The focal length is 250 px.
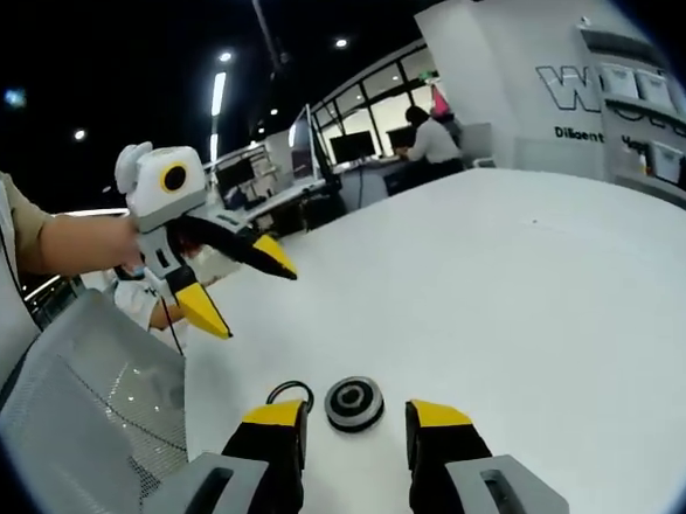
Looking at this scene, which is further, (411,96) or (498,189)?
(411,96)

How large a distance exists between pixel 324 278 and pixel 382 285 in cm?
10.6

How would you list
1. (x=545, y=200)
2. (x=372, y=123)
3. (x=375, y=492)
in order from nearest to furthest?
(x=375, y=492)
(x=545, y=200)
(x=372, y=123)

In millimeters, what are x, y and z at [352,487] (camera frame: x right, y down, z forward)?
(3, 141, 103)

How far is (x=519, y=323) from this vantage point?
0.588 ft

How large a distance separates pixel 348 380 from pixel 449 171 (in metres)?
2.104

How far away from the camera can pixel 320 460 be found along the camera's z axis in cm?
12.6

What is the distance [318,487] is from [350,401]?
0.224 feet

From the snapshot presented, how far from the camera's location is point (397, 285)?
0.303 metres

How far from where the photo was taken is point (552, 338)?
14.8 centimetres

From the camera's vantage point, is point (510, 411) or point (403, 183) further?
point (403, 183)

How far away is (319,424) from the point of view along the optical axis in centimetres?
15.6

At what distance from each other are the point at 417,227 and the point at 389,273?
0.575ft

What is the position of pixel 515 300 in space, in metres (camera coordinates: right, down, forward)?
(0.177, 0.041, 0.206)

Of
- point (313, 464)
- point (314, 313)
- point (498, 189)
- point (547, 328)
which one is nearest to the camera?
point (313, 464)

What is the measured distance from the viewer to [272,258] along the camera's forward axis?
0.201 metres

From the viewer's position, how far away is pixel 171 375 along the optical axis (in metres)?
0.249

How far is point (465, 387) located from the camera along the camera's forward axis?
0.147m

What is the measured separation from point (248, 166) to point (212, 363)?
3648mm

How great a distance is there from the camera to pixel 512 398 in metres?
0.121

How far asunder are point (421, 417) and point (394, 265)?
0.289m

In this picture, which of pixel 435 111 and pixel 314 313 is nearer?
pixel 314 313

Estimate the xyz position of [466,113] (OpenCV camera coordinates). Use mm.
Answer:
(1115, -1371, 1817)
